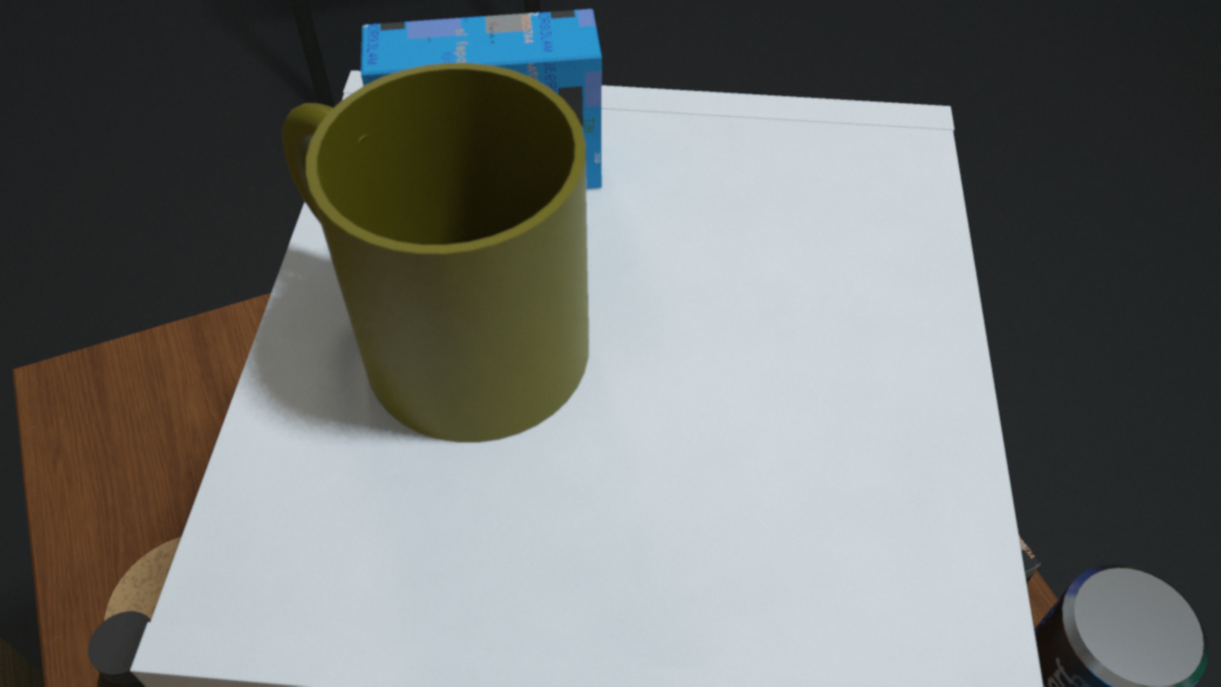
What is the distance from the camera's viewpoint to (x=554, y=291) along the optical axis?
1.019 ft

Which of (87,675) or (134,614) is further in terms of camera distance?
(87,675)

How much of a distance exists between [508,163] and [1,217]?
5.540 ft

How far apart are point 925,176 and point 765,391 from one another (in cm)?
12.9

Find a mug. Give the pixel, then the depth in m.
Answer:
[447,182], 0.359 m

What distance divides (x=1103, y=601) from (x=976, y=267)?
124.4 centimetres

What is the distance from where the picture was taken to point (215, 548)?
327 millimetres

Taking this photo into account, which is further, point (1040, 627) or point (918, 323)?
point (1040, 627)

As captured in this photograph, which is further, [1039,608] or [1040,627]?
[1039,608]

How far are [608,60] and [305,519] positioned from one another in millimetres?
1753

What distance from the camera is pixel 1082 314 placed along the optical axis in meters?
1.617

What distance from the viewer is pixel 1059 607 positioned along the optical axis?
51.3 centimetres

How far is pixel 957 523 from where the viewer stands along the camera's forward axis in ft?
1.094

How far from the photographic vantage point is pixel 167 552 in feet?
2.120

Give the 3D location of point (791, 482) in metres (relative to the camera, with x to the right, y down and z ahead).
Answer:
(0.058, 0.045, 0.342)

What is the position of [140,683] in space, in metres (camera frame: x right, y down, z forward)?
(-0.217, 0.158, 0.490)

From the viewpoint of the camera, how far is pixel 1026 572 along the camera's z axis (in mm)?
614

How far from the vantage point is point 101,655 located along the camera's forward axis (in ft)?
1.579
